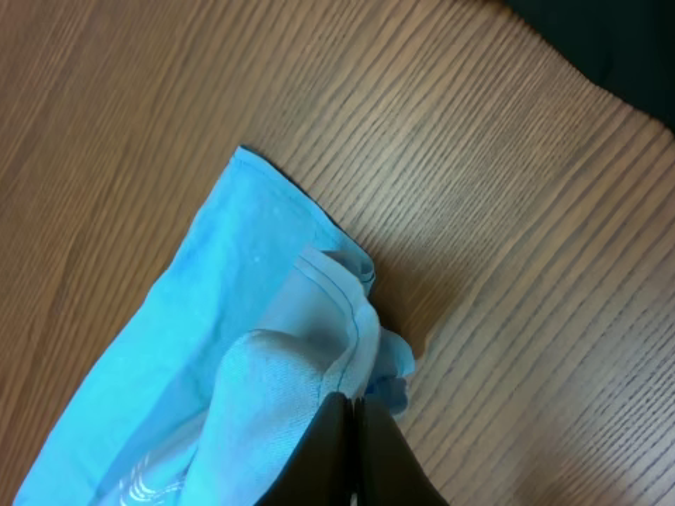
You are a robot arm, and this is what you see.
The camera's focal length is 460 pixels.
Q: Quick one: depth of point [93, 155]? A rough figure will do.
A: 39 centimetres
Q: Quick one: depth of point [570, 361]? A rough figure will do.
A: 29 centimetres
Q: Quick one: depth of point [89, 30]? A rough figure will do.
A: 38 centimetres
